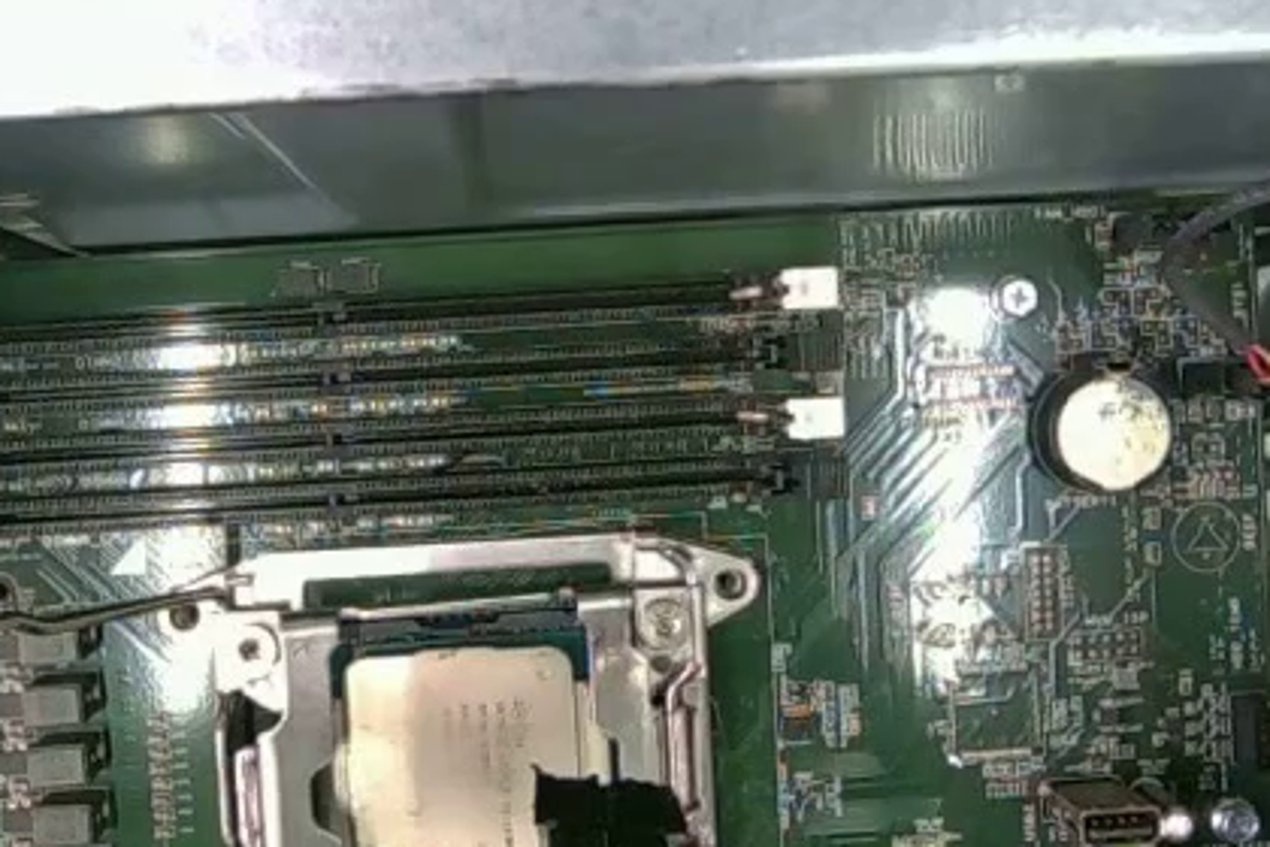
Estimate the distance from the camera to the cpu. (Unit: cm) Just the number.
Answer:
20.2
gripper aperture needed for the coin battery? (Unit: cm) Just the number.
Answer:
2.4
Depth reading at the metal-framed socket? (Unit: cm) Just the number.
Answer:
20.3
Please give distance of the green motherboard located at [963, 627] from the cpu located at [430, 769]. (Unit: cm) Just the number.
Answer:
9.7
